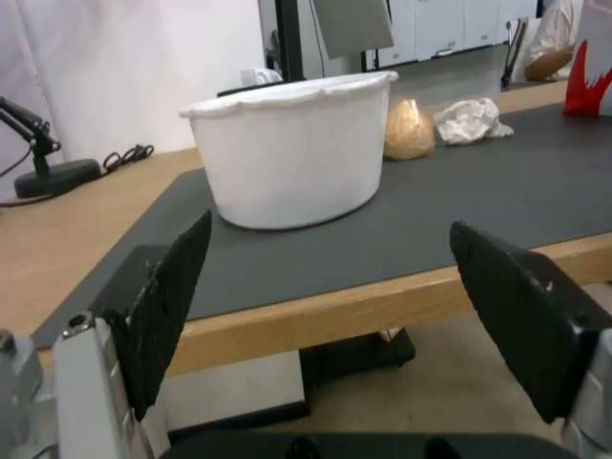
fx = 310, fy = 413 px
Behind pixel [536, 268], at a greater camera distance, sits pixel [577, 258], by 0.12 m.
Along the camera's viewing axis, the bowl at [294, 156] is 0.26 m out.
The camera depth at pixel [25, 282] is 0.29 m.
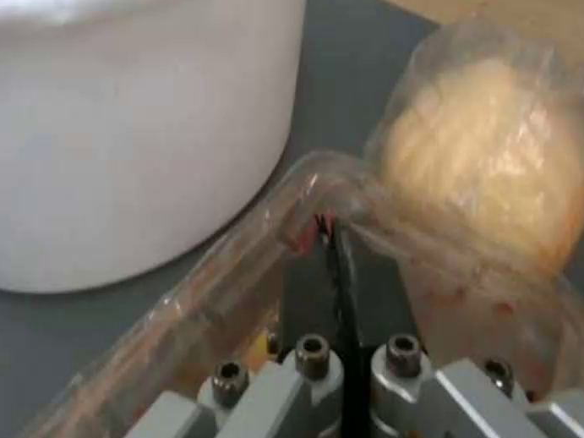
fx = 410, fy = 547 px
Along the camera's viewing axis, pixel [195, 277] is 0.16 m out.
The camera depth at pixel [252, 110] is 0.16 m.
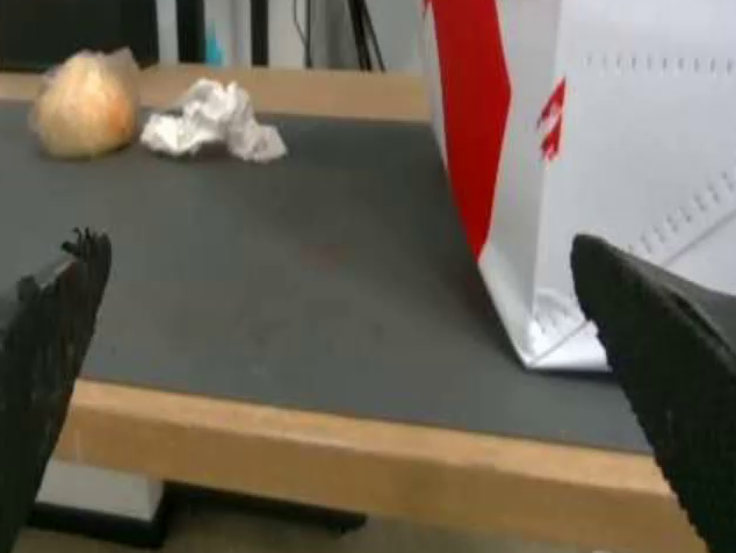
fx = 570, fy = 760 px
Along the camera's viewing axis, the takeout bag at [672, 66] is 0.22 m out.
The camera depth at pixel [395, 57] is 3.04 m.
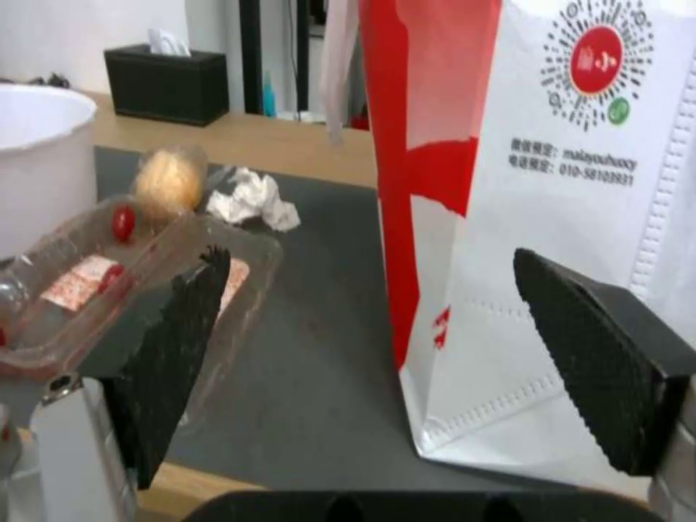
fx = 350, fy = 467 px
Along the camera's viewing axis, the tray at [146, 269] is 0.34 m out.
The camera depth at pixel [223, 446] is 0.25 m.
